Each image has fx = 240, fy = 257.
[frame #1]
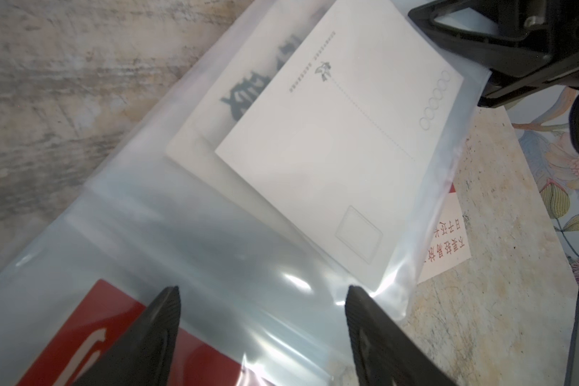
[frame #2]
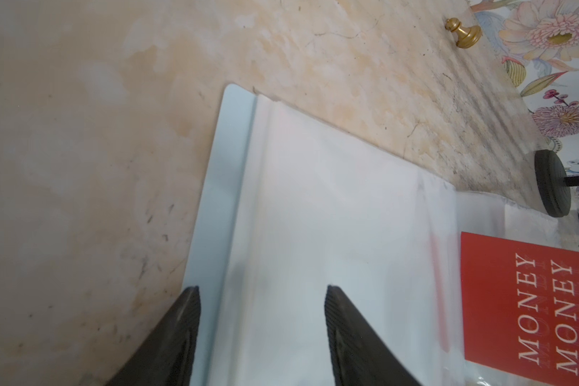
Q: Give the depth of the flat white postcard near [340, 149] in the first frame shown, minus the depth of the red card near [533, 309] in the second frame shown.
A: -0.050 m
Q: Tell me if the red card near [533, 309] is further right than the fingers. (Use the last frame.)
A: Yes
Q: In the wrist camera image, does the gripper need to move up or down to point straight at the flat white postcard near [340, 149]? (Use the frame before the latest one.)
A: Up
